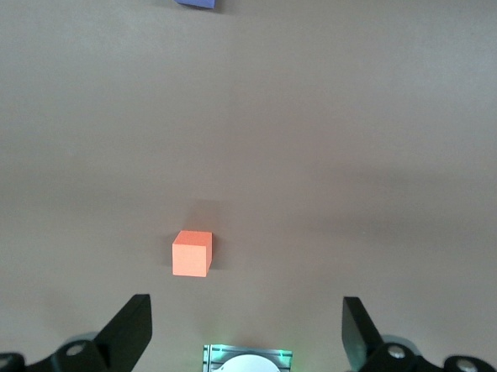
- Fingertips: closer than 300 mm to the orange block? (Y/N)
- N
